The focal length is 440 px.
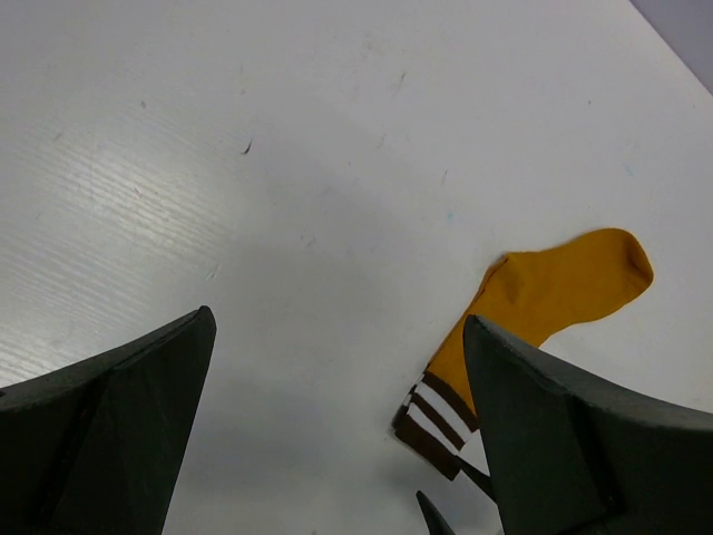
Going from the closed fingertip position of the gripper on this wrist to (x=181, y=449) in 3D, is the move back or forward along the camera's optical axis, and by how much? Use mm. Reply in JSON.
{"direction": "back", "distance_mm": 26}

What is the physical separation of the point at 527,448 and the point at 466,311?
0.940 ft

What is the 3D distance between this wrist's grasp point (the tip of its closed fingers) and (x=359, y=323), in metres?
0.188

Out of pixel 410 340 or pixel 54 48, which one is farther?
pixel 410 340

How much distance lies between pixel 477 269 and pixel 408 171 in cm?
10.6

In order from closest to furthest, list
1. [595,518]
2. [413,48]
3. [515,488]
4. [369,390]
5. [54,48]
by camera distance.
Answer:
1. [595,518]
2. [515,488]
3. [54,48]
4. [369,390]
5. [413,48]

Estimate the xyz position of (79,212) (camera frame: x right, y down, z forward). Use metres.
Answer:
(-0.167, -0.035, 0.262)

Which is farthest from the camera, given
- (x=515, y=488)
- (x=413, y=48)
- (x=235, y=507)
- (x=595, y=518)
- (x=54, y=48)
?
(x=413, y=48)

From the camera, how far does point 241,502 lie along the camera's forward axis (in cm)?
29.6

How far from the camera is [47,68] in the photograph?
258 mm

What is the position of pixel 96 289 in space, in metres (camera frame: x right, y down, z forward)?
(-0.158, 0.012, 0.265)

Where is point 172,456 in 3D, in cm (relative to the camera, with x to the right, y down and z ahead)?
(-4.9, 5.0, 11.7)

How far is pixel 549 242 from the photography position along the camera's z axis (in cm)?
41.9

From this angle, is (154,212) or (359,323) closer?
(154,212)

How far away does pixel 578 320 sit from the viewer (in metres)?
0.430

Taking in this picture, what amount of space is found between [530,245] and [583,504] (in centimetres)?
36.6

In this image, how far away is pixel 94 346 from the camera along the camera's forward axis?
0.865 feet

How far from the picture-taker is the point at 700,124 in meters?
0.529

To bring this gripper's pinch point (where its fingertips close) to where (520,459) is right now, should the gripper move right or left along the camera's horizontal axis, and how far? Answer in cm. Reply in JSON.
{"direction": "right", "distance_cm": 4.4}

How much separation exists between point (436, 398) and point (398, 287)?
9.9 centimetres

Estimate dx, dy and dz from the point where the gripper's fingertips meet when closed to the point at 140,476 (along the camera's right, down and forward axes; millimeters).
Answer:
(-44, 30, -49)

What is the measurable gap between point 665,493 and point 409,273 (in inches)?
11.79

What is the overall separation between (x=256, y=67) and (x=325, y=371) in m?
0.225

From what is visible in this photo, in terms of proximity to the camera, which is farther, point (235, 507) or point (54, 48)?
point (235, 507)

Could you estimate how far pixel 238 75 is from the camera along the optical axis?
0.994ft

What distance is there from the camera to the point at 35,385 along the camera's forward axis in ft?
0.275

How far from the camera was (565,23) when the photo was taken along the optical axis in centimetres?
43.7
